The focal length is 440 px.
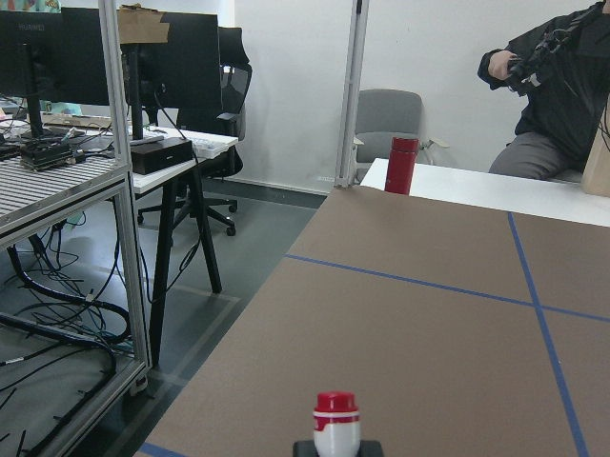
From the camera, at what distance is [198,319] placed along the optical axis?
1.962m

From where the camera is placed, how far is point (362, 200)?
39.94 inches

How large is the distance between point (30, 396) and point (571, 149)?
209.2 cm

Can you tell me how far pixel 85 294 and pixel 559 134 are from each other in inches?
84.42

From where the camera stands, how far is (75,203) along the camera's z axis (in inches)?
42.26

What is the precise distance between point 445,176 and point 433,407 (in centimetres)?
121.2

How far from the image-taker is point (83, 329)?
5.510 feet

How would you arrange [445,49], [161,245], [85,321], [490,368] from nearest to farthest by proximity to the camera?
[490,368] → [161,245] → [85,321] → [445,49]

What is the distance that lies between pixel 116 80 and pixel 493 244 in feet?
3.181

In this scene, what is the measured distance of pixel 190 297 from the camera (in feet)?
6.919

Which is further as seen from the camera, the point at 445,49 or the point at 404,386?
the point at 445,49

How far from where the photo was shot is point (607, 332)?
61.2 centimetres

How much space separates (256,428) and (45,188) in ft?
2.853

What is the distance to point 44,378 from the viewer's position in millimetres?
1452

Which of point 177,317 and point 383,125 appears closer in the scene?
point 177,317

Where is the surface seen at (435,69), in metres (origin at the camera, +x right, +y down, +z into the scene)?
(0.764, -0.945, 2.600)

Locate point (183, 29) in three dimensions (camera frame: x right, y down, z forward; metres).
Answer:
(-0.411, -0.681, 1.493)

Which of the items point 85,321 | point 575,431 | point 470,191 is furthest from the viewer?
point 85,321

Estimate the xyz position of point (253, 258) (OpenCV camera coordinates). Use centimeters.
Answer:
(-29.3, 15.8, 248.6)

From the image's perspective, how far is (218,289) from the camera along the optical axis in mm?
2155

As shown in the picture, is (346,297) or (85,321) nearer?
(346,297)

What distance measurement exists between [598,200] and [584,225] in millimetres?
600

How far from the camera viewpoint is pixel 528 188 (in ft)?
4.935
